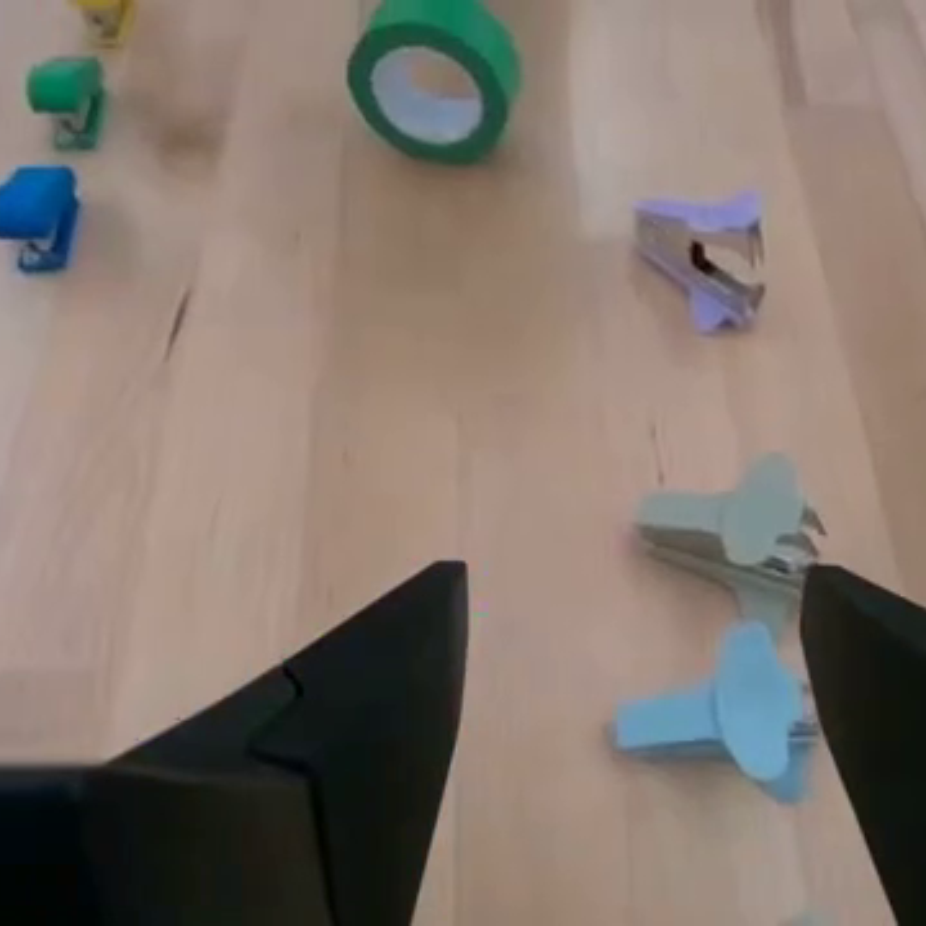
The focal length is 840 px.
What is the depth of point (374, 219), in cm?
31.9
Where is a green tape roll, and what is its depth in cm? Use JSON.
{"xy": [435, 127], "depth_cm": 32.5}
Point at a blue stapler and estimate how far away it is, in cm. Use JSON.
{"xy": [32, 207], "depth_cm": 28.3}
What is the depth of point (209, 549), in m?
0.25
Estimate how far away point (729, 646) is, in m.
0.21
